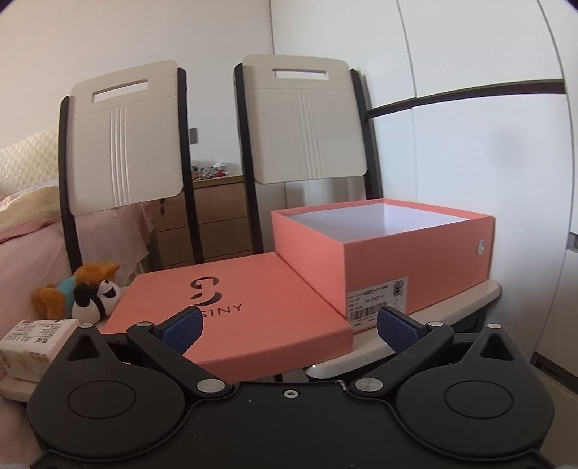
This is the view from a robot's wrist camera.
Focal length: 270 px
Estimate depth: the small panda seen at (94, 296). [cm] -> about 34.8 centimeters
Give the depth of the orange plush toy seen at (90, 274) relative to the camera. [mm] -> about 387 millimeters
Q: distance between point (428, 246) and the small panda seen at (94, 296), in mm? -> about 505 millimeters
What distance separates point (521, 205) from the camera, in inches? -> about 11.9 inches
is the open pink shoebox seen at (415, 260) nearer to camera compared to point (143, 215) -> yes
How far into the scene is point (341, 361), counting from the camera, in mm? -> about 260 millimeters
